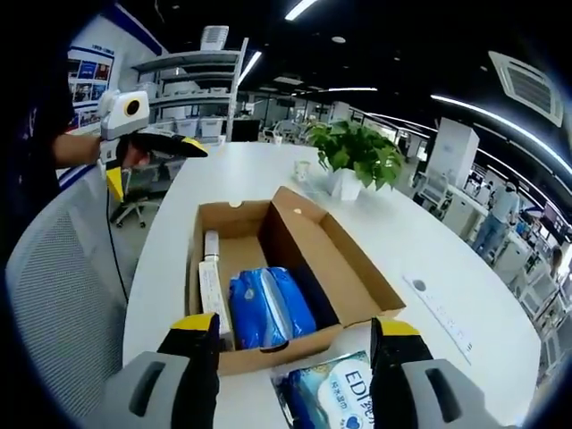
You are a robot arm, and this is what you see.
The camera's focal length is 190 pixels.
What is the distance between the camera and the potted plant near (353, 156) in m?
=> 0.567
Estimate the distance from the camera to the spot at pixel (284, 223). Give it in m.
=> 0.325
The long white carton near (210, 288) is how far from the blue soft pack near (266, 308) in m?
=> 0.076
